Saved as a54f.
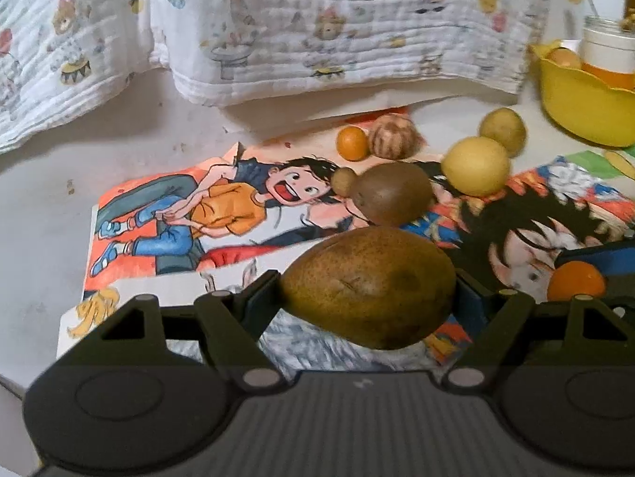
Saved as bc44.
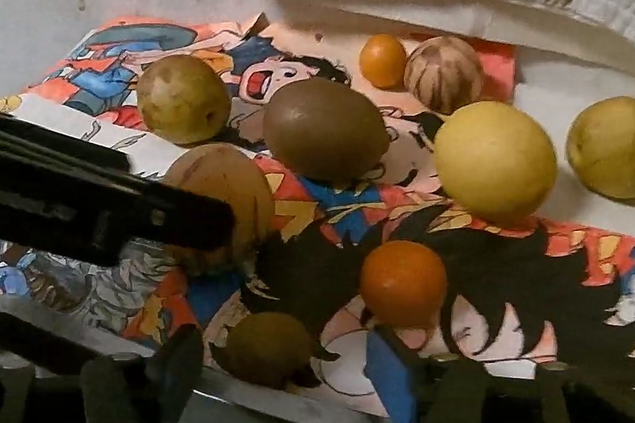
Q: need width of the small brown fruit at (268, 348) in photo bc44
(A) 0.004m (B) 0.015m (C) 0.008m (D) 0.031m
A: D
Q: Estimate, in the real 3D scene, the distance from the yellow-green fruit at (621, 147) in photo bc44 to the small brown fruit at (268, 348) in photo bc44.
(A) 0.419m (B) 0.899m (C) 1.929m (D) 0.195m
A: D
